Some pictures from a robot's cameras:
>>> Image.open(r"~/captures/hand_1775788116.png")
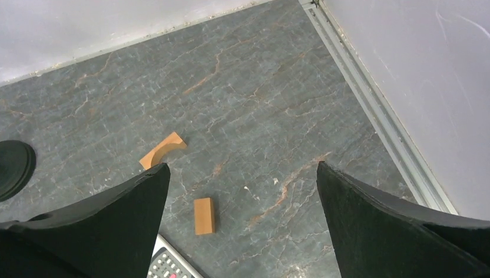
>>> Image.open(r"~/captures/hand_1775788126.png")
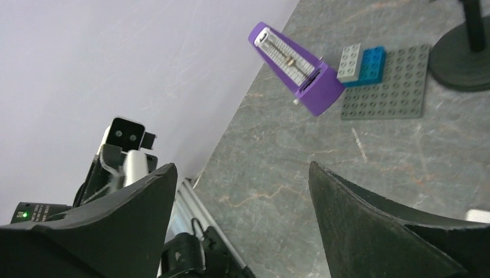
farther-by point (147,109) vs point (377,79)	0.221 m
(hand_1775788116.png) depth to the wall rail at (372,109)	0.432 m
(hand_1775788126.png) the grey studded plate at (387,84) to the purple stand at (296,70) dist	0.155 m
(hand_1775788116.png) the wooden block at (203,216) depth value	0.369 m
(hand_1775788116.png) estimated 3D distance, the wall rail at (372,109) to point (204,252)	0.358 m
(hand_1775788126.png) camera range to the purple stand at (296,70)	0.461 m
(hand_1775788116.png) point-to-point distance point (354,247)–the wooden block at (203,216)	0.296 m
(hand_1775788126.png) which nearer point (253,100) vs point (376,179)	point (376,179)
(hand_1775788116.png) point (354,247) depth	0.100 m
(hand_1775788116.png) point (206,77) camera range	0.496 m
